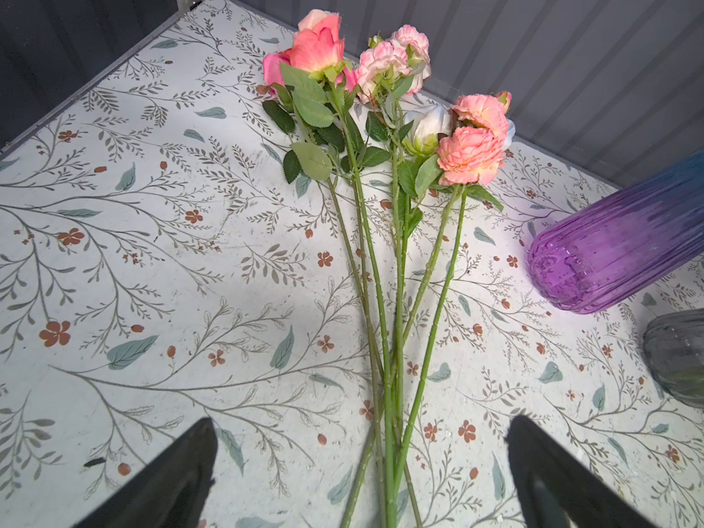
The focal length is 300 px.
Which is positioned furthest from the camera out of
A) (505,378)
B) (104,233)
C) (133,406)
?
(505,378)

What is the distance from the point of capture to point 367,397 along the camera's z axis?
252mm

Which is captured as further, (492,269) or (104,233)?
(492,269)

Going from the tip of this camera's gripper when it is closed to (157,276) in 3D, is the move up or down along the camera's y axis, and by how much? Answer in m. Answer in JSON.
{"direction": "up", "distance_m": 0.041}

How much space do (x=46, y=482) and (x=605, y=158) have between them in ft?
2.55

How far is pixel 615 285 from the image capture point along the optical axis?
0.29 meters

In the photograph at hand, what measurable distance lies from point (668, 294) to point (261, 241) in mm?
561

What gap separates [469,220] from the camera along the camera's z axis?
1.230ft

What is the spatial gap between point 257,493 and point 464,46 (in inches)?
22.43

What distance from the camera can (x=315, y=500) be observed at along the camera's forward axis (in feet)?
0.70

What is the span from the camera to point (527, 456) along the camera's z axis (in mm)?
82

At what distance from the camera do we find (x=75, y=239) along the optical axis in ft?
0.82

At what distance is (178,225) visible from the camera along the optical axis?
277 millimetres

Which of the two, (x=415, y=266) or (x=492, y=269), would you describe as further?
(x=492, y=269)

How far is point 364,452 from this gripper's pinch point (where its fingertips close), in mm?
162

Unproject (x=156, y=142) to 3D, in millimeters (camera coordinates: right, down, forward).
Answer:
(-199, -116, 310)

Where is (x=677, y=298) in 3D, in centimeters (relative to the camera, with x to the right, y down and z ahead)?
(47.3, 4.7, 41.2)

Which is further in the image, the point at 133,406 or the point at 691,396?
the point at 691,396

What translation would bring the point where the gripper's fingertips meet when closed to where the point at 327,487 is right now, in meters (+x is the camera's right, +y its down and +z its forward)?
(-0.020, 0.102, 0.124)

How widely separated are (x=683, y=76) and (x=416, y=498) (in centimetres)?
60.7

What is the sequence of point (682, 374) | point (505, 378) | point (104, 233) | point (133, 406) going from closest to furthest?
point (133, 406) → point (104, 233) → point (505, 378) → point (682, 374)

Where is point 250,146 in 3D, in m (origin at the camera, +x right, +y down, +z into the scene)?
(-0.114, -0.123, 0.337)

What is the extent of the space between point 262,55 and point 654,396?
62.8 centimetres

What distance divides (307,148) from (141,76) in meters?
0.22

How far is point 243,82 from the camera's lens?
1.243 feet

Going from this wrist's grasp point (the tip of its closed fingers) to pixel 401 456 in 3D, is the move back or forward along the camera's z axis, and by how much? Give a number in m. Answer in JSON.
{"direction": "forward", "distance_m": 0.128}

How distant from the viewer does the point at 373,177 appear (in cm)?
36.3
